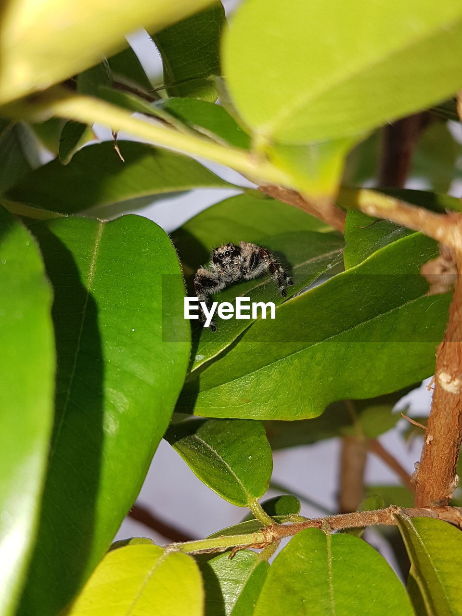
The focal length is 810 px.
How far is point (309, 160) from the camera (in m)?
0.08
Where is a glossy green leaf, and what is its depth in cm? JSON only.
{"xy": [330, 343], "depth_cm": 11.5}
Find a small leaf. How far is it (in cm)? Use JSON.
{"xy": [111, 178], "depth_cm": 14.5}
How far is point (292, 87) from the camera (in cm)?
8.1
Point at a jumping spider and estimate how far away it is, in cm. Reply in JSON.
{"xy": [237, 270], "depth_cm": 13.2}
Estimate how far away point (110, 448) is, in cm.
9.4
